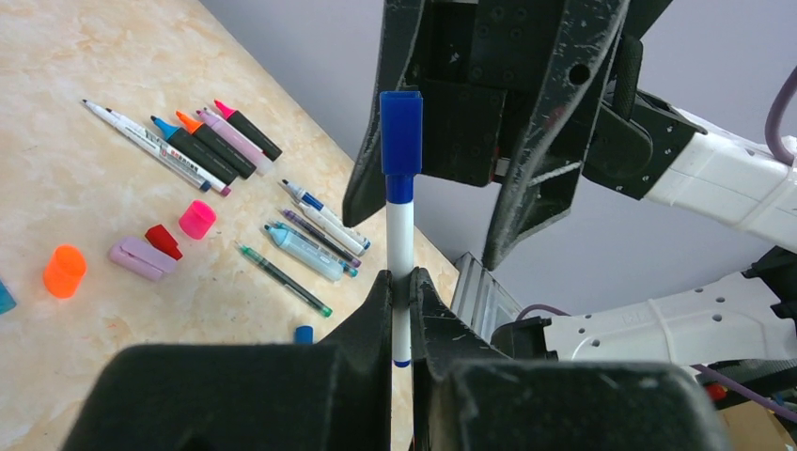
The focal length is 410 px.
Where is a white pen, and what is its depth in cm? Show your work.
Position in the image: (324, 225)
Opposite edges: (296, 201), (362, 254)
Size in the image = √((362 - 296)² + (254 - 201)²) = 85 px
Real size ≈ 10.7 cm
Distance = focal length · real size / size in the image = 410 · 10.7 / 85 = 51.6 cm
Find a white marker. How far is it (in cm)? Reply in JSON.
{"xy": [402, 102], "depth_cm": 11.6}
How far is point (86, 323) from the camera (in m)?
0.283
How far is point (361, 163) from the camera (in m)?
0.162
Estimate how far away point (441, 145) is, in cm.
21.1
